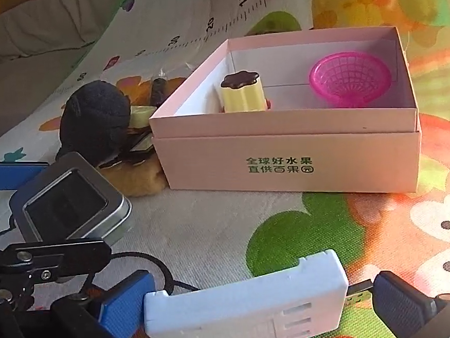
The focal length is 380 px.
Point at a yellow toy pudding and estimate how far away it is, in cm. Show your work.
Location: (242, 91)
Edges: (220, 93), (263, 90)
Apparent size = sqrt((263 - 220)^2 + (93 - 90)^2) = 43 px
Actual size ≈ 4.3 cm
Distance = focal length * actual size / apparent size = 380 * 4.3 / 43 = 38.0 cm
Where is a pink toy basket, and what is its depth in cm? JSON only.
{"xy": [350, 79], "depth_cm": 37.4}
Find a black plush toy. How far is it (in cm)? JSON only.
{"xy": [95, 120], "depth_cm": 34.9}
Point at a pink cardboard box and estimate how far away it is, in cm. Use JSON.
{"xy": [288, 156], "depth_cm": 27.0}
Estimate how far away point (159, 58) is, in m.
0.68
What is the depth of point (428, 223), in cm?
24.3
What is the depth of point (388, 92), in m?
0.35
